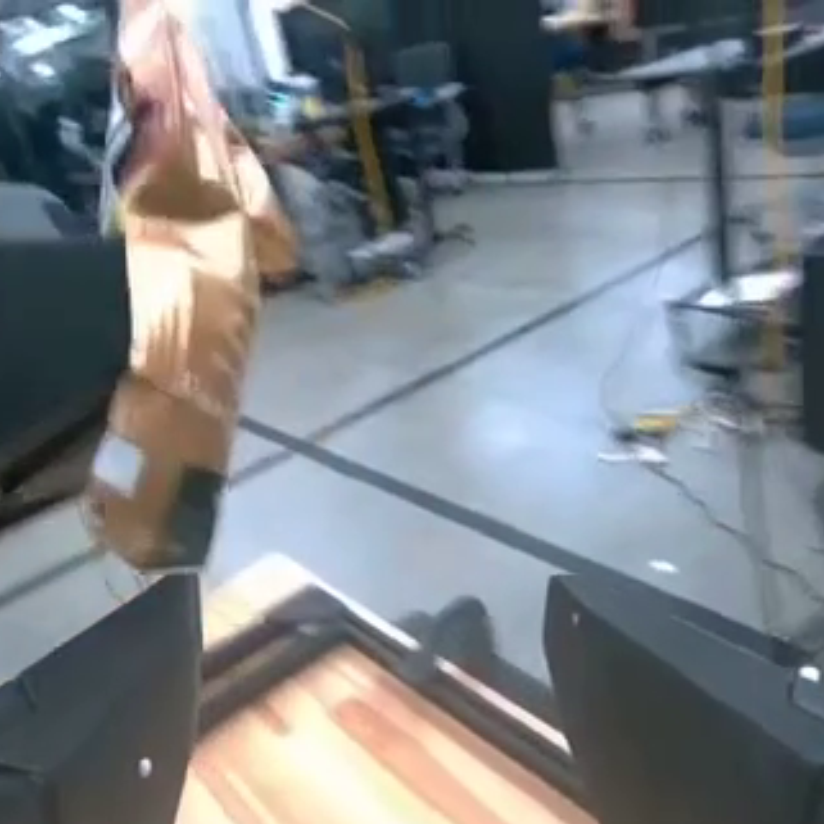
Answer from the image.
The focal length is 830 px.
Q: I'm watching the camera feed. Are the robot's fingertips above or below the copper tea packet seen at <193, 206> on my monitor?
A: In the photo, the robot's fingertips are below the copper tea packet seen at <193, 206>.
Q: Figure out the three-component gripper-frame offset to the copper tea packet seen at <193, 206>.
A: The fingertips need to go 0.9 in left, 2.0 in up and 0.2 in forward.
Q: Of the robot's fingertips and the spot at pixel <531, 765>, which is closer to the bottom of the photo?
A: The spot at pixel <531, 765> is closer to the bottom edge than the robot's fingertips.
